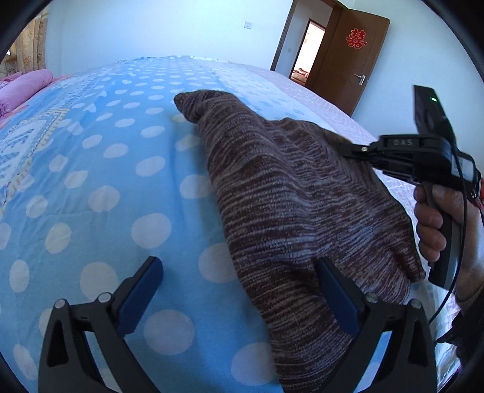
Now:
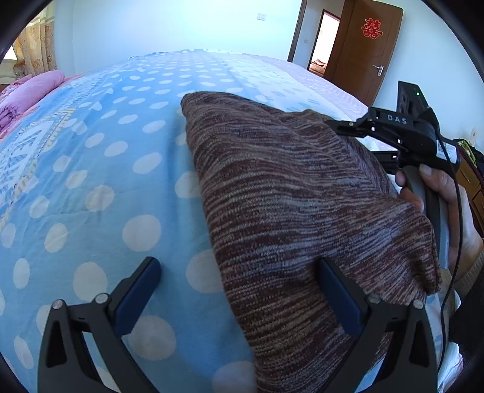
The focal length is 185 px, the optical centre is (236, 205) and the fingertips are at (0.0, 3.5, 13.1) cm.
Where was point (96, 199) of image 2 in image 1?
[101, 200]
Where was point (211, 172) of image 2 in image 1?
[229, 171]
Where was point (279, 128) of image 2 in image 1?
[271, 132]
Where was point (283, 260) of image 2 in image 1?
[291, 252]
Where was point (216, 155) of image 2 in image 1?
[233, 154]
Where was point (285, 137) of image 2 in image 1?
[277, 140]
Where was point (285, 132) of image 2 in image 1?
[277, 135]
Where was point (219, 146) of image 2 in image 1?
[233, 146]
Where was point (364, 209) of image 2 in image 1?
[349, 208]
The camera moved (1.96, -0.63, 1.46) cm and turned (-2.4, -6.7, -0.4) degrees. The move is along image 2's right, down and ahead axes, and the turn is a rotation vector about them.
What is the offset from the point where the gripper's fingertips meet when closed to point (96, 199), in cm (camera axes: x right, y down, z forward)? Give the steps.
Match in image 1: (101, 200)
Lens distortion: too large to triangulate
Depth: about 12.8 cm
Right of the camera: about -12.2 cm
Down from the camera: about -0.5 cm
From the fingertips = (right, down, depth) - fingertips = (-12.2, -0.5, 12.8) - (0.0, 3.5, 13.1) = (-12.2, -4.0, -0.3) cm
If I closed now, would that point be between the fingertips? no
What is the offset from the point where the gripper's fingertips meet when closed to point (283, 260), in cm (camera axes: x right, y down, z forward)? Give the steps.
Match in image 1: (291, 252)
Lens distortion: small
Without the rotation = (291, 252) rotated by (2.4, 6.7, 0.4) degrees = (314, 246)
Shift in x = 314 - 283 = 31 px
Pixels from centre = 314 - 236 = 78 px
Depth = (focal length * move right - pixels from centre * move ahead) / shift = (185 * 1.96 - 78 * 1.46) / 31 = (362.6 - 113.88) / 31 = 248.72 / 31 = 8.0 cm
Right of the camera: about 2.2 cm
Down from the camera: about 2.5 cm
From the fingertips = (right, down, depth) - fingertips = (2.2, 2.5, 8.0) - (0.0, 3.5, 13.1) = (2.2, -1.0, -5.1) cm
If I closed now, would that point be between the fingertips? no
